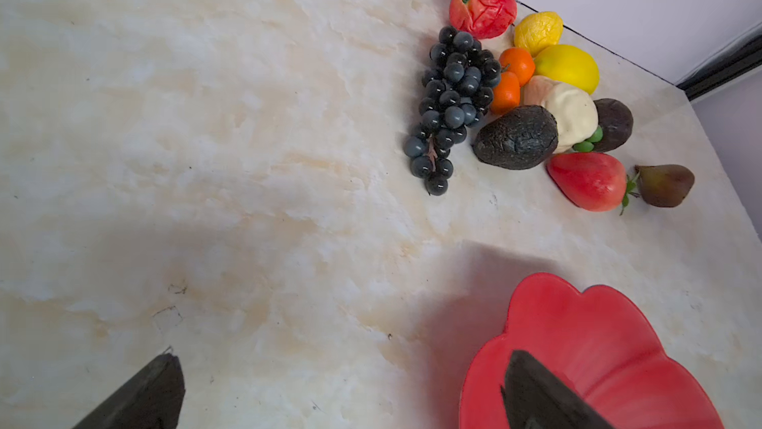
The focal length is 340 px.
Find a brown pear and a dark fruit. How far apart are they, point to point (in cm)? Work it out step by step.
Brown pear: at (664, 182), depth ≈ 41.9 cm
Dark fruit: at (515, 144), depth ≈ 32.0 cm
Gap in the image plane ≈ 23.9 cm
Depth gap = 41.9 - 32.0 = 9.9 cm
Distance = √(gap in the image plane² + depth gap²) = √(23.9² + 9.9²) = 25.9 cm
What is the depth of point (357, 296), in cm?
24.1
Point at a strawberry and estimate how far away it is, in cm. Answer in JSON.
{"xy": [589, 175], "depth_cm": 35.5}
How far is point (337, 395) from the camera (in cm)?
21.1
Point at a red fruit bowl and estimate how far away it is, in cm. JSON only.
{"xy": [586, 334], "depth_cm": 27.3}
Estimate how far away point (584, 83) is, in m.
0.41
